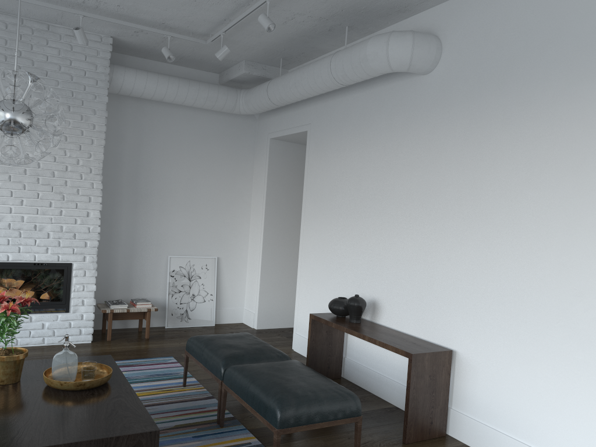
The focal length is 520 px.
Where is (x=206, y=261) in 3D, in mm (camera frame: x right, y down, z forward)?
(-1174, 481, 6609)

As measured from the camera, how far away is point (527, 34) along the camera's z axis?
10.9 ft

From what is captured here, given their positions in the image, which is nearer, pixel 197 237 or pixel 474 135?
pixel 474 135

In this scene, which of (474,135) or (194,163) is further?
(194,163)

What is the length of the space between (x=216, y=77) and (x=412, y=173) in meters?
3.41

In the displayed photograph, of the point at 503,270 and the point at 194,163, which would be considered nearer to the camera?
the point at 503,270

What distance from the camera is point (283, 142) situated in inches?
262

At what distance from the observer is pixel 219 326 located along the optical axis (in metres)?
6.64

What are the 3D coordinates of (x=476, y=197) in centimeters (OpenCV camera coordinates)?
(125, -18, 362)

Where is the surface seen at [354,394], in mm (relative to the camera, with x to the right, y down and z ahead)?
(341, 1041, 3136)

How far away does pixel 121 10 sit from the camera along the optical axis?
15.2 feet

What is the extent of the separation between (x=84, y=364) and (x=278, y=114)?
4001mm

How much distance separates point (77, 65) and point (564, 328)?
4923 mm

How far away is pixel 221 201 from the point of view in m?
6.70

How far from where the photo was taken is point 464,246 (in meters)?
3.70

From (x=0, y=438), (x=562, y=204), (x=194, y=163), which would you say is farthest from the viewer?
(x=194, y=163)

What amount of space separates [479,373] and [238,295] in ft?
12.9

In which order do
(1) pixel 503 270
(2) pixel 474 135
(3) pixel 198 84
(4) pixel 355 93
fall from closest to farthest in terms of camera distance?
(1) pixel 503 270
(2) pixel 474 135
(4) pixel 355 93
(3) pixel 198 84

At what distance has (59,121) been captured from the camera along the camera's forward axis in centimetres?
319

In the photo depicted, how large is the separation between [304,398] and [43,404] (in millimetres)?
1406

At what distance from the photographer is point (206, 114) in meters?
6.54

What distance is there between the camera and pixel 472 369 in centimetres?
357

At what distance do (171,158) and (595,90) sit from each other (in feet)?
15.5
